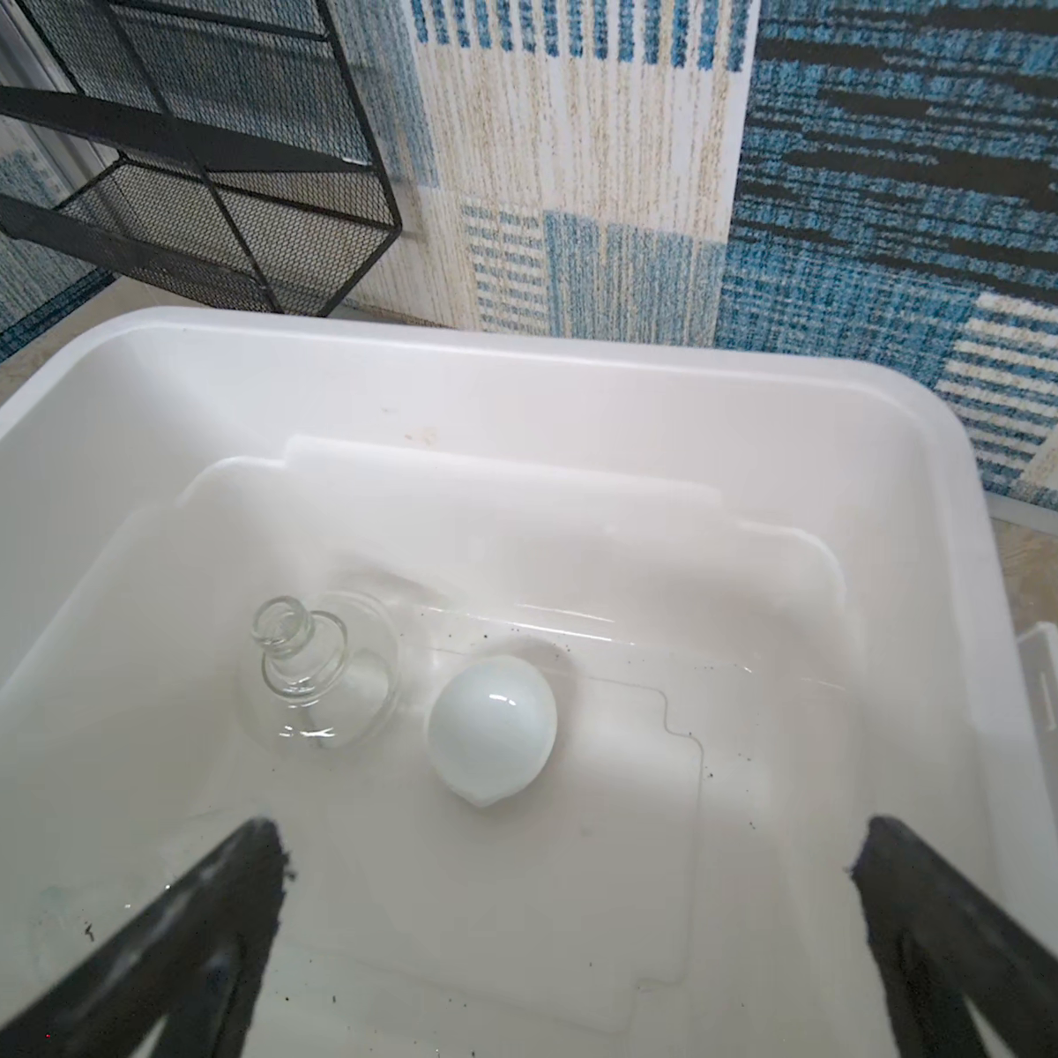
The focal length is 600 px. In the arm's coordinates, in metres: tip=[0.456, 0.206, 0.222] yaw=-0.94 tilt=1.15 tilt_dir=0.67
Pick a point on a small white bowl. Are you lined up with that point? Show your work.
Small white bowl: pixel (495, 707)
Going straight down, the gripper lands at: (602, 971)
Error right in the image ≈ -0.051 m
Error up in the image ≈ 0.105 m
Image right, in the arm's axes = (cos(yaw), sin(yaw)) = (cos(-0.94), sin(-0.94)) = (0.590, -0.808)
Image up, in the arm's axes = (-sin(yaw), cos(yaw)) = (0.808, 0.590)
Move = error right × image right + error up × image up = -0.051 × (0.590, -0.808) + 0.105 × (0.808, 0.590) = (0.055, 0.103) m
Goal = tip + move = (0.456, 0.206) + (0.055, 0.103) = (0.511, 0.309) m
Distance to move = √(0.055² + 0.103²) = 0.117 m
Lined up (within 0.02 m)? 0.117 ≥ 0.02, so no
